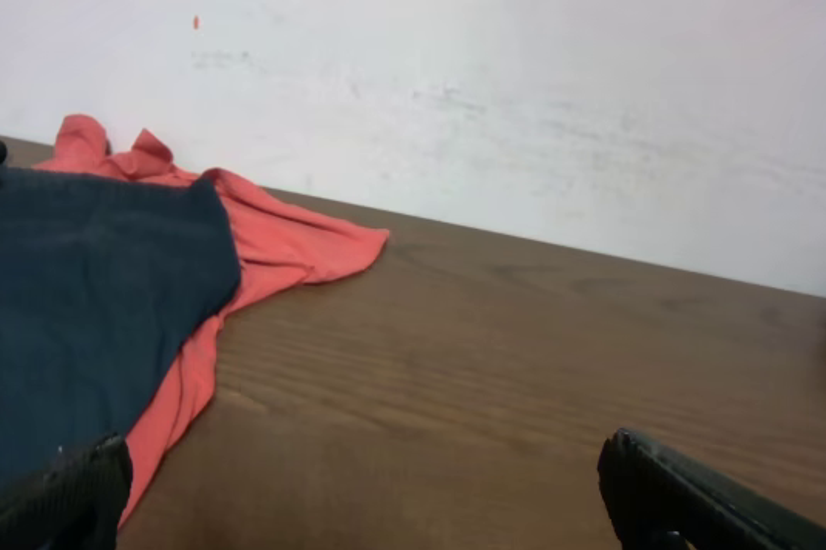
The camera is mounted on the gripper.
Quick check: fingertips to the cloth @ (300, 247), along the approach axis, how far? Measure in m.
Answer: 0.373 m ahead.
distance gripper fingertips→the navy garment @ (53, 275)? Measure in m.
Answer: 0.298 m in a straight line.
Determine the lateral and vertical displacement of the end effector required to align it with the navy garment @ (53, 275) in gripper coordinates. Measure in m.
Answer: It's 0.199 m to the left and 0.064 m down.
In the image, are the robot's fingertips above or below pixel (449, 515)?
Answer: The robot's fingertips appear above pixel (449, 515) in the image.
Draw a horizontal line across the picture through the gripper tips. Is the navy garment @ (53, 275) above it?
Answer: Yes.
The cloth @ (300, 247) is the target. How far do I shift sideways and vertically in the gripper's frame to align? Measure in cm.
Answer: The alignment correction needed for the cloth @ (300, 247) in the end effector's frame is 6.6 cm to the left and 11.2 cm down.
